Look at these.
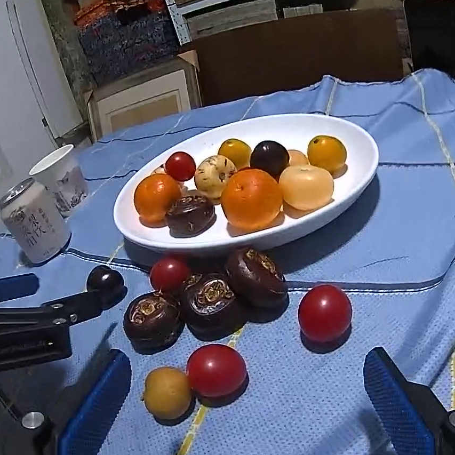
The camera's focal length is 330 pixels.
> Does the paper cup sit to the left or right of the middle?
Left.
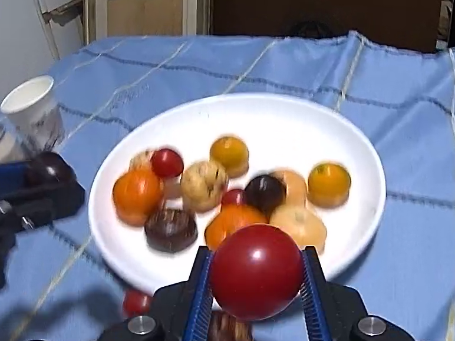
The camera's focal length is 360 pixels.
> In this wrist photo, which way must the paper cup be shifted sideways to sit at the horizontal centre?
Right.
